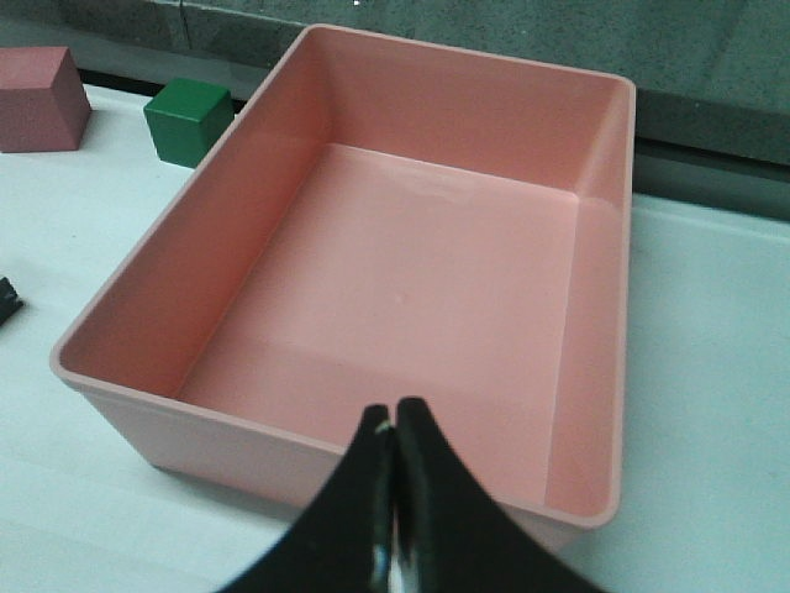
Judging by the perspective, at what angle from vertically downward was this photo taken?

39°

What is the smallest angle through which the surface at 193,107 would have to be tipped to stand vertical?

88°

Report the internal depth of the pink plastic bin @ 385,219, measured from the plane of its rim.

10 cm

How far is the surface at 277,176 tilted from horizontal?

86°

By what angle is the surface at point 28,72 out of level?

2°

